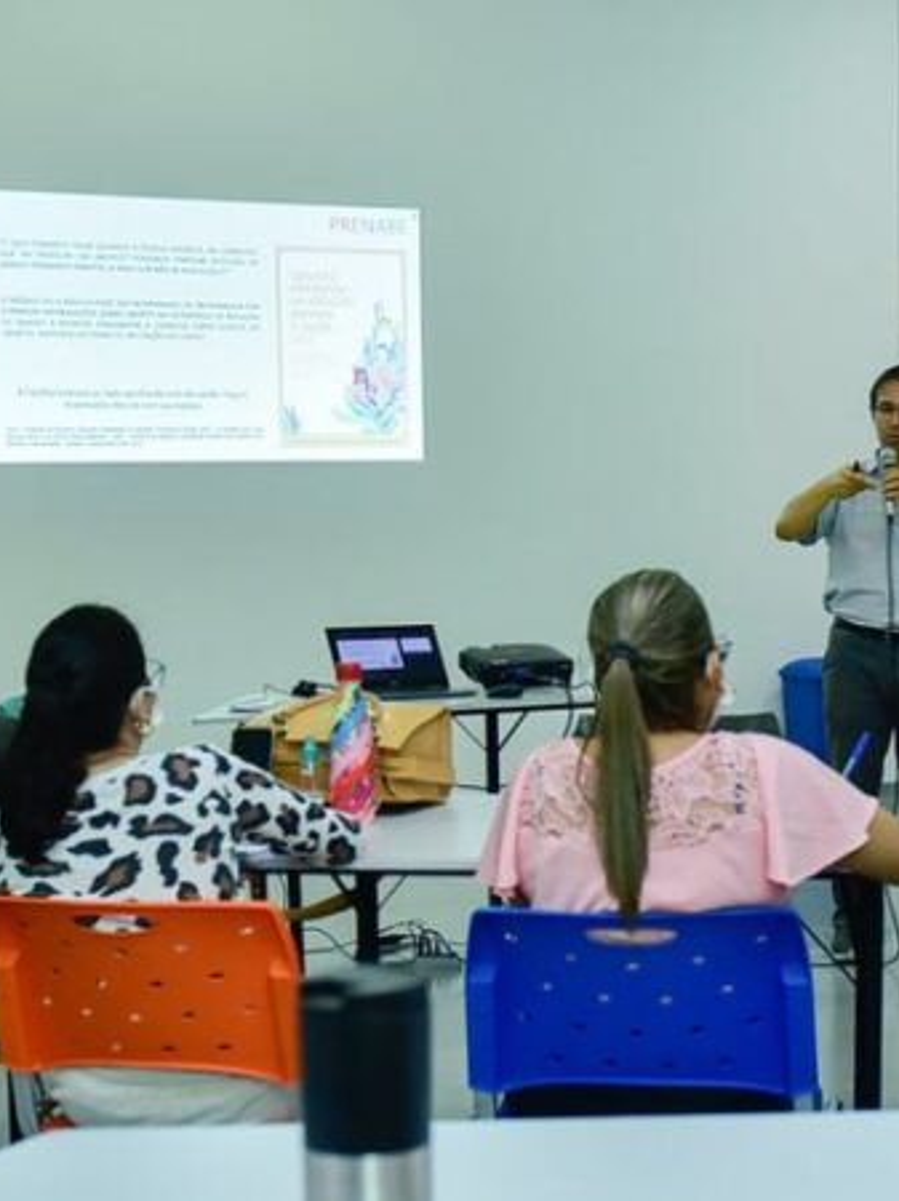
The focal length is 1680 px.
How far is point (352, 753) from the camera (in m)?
2.693
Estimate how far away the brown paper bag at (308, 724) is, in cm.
291.6
